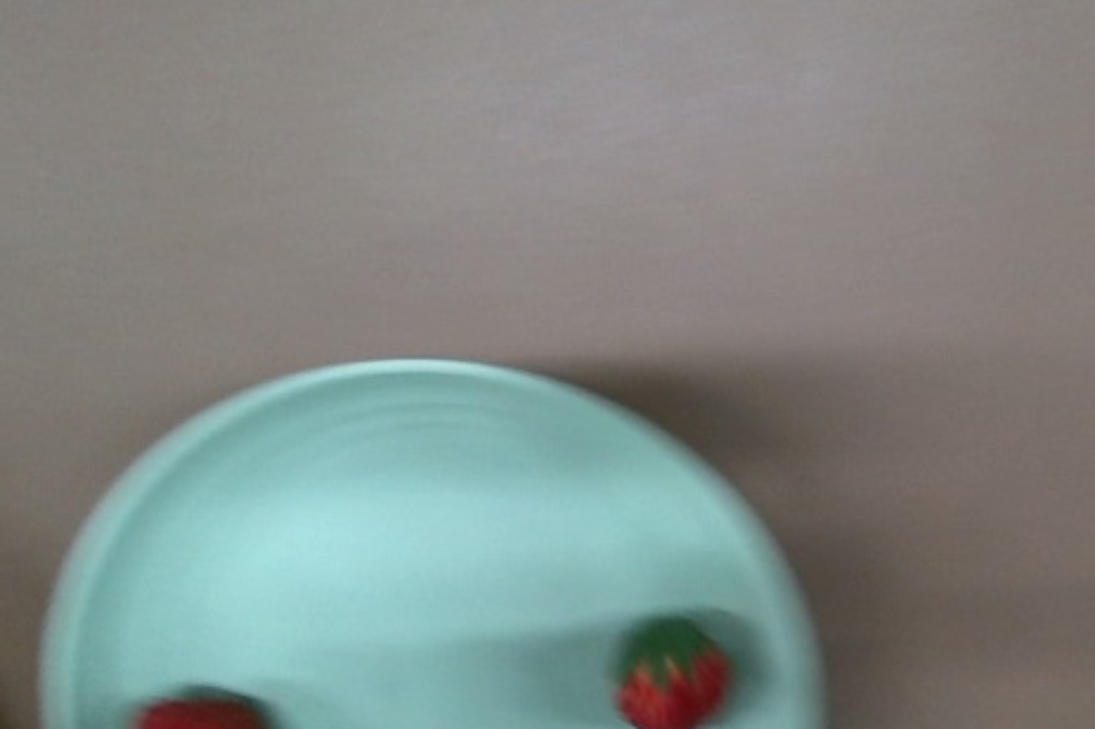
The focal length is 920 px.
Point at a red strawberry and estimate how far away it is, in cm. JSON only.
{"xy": [677, 671], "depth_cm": 24.3}
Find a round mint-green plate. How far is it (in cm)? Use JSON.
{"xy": [403, 552], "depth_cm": 25.7}
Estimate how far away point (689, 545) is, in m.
0.253
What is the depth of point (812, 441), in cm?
25.8
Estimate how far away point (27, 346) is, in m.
0.243
